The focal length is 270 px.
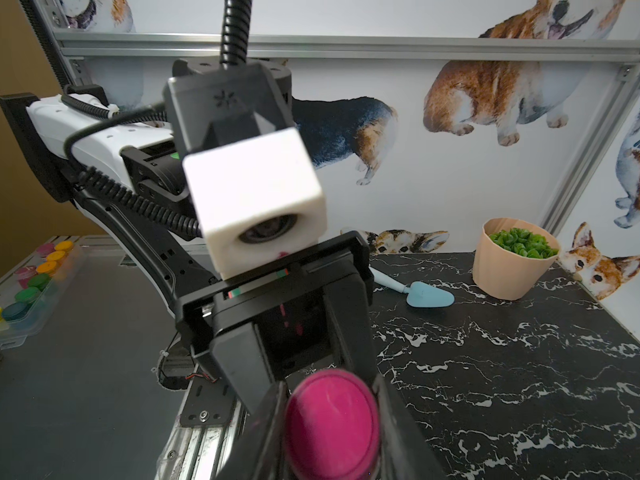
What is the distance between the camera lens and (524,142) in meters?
0.56

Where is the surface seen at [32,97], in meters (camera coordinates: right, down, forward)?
(-0.281, -0.131, 0.280)

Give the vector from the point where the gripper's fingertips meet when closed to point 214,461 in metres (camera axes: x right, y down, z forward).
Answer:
(-0.140, 0.212, 0.253)

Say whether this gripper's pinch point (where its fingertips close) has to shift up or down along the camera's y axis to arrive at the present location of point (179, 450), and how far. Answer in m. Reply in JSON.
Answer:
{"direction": "down", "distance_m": 0.206}

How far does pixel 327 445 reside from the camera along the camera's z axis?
0.249 feet

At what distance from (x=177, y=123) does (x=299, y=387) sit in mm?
80

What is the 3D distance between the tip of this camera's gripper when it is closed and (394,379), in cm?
38.2

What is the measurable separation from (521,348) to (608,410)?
0.12 metres

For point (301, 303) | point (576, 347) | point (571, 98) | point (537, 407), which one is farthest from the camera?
point (571, 98)

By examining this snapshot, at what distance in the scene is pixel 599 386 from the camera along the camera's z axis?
1.311 ft

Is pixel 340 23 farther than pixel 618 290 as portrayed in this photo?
No

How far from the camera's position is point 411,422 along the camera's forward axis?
0.233 ft

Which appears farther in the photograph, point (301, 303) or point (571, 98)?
point (571, 98)

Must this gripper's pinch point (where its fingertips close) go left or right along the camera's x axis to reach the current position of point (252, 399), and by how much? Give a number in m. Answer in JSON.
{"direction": "left", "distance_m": 0.032}

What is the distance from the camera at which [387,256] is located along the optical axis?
649 millimetres

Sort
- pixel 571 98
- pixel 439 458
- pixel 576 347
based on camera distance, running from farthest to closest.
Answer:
pixel 571 98 → pixel 576 347 → pixel 439 458

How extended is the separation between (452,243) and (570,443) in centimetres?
43.5

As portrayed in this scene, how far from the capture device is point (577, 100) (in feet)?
1.69

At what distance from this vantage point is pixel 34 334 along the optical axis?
0.51 meters

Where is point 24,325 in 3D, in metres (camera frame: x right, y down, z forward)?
(-0.526, 0.143, 0.505)

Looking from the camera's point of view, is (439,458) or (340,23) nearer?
(439,458)

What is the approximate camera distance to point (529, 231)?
518 mm

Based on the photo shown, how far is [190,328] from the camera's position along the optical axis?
124mm

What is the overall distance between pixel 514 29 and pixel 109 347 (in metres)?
0.89

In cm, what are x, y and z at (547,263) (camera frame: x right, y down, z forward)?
(40.7, 3.8, 45.7)

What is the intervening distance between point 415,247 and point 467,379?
34.9 cm

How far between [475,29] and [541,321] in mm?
518
